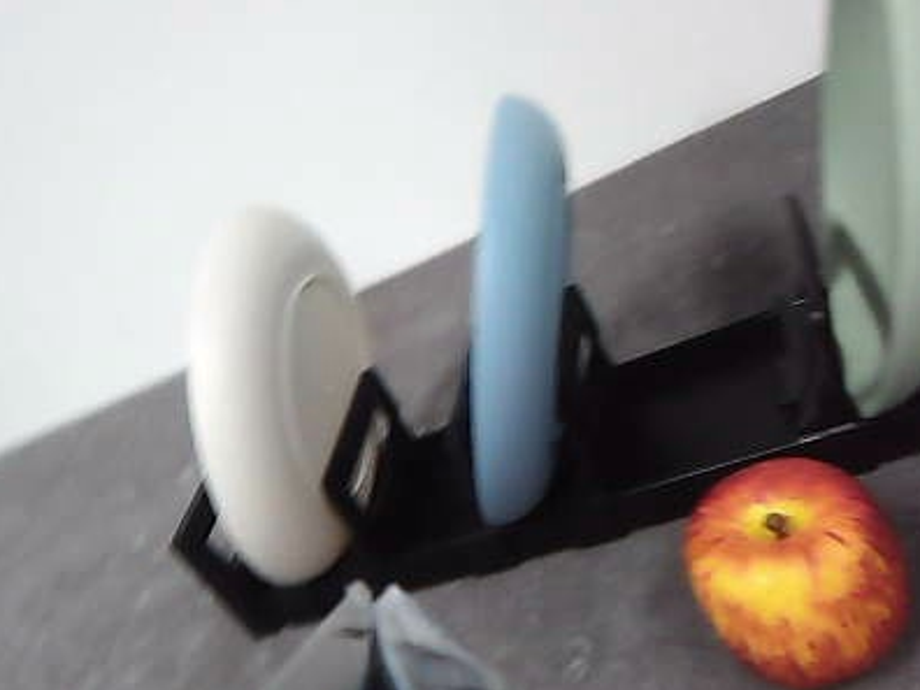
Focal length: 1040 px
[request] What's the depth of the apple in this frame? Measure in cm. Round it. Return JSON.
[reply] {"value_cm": 33}
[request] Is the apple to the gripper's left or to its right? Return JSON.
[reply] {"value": "right"}
